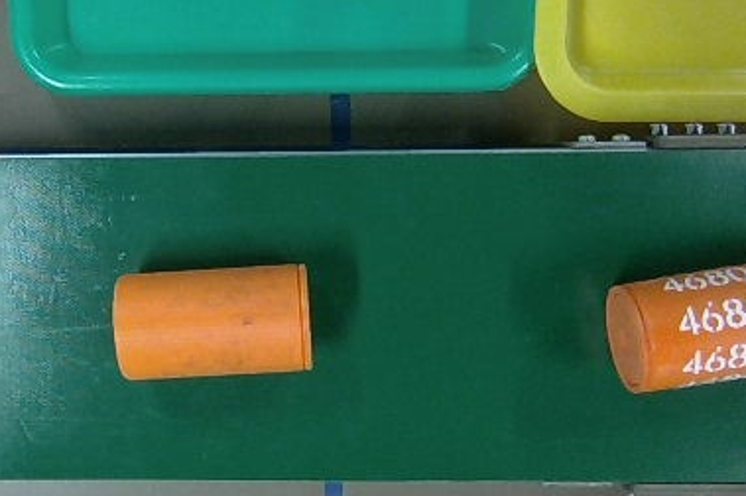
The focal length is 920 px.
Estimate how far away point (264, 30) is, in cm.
45.2
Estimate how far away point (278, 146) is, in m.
0.463
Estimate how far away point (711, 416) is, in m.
0.412
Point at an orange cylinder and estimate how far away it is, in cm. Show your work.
Location: (211, 321)
Edge pixels: (115, 328), (308, 317)
Span in pixels = sqrt((308 - 115)^2 + (328 - 317)^2) = 193 px
Actual span ≈ 8.0 cm
Distance from the camera = focal length * actual span / span in pixels = 920 * 8.0 / 193 = 38.1 cm
